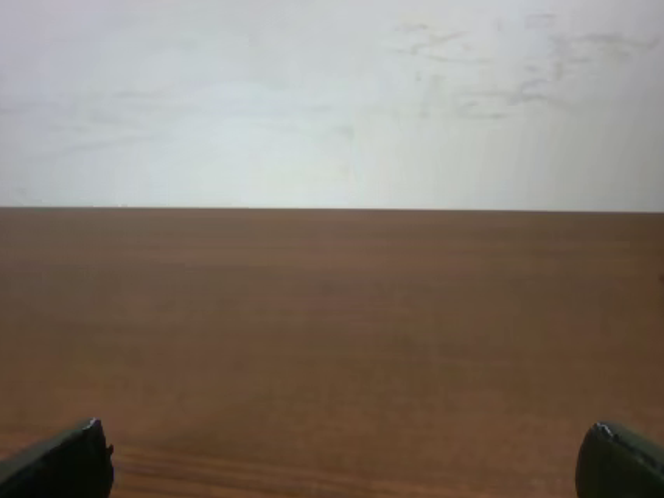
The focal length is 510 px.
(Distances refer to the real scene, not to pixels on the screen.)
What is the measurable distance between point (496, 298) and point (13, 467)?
42.5cm

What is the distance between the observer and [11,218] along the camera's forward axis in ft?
2.256

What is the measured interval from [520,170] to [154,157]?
0.456 metres

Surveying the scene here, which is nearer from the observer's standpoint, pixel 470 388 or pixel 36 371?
pixel 470 388

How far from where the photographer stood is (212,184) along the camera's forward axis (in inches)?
25.96

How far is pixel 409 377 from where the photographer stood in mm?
364

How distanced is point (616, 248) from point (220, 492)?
17.83 inches

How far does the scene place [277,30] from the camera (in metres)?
0.568

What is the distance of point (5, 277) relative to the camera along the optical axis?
1.771ft

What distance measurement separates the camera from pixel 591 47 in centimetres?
53.0

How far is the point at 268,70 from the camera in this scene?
58.9 cm

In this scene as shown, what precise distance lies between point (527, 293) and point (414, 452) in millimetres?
214

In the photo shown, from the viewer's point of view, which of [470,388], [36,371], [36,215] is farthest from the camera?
[36,215]

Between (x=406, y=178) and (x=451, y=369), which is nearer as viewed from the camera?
(x=451, y=369)

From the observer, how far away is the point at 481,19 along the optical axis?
1.759ft

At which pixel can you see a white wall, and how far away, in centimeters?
(316, 89), 59.0 centimeters

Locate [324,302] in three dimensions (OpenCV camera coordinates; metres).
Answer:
(-0.007, 0.049, 0.461)

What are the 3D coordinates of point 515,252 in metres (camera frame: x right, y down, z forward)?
(0.192, 0.004, 0.521)
